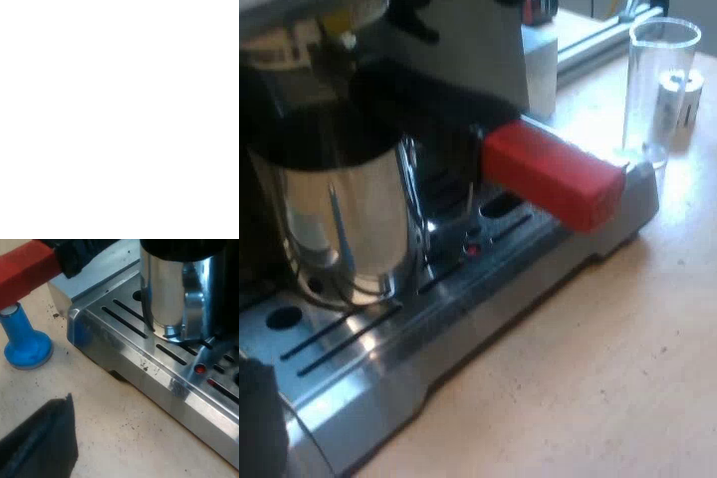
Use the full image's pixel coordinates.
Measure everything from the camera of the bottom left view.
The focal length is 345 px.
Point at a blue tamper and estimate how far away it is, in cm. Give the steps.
Location: (25, 339)
Edge pixels: (3, 353), (33, 328)
Size in pixels = sqrt((33 - 3)^2 + (353 - 328)^2) = 39 px
True size ≈ 4.4 cm
Distance = focal length * true size / size in pixels = 345 * 4.4 / 39 = 38.9 cm
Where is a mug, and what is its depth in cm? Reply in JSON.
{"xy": [181, 280], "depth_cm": 28.4}
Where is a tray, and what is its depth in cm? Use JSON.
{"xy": [161, 370], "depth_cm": 30.9}
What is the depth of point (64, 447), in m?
0.098
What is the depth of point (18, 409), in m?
0.355
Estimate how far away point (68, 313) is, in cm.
37.0
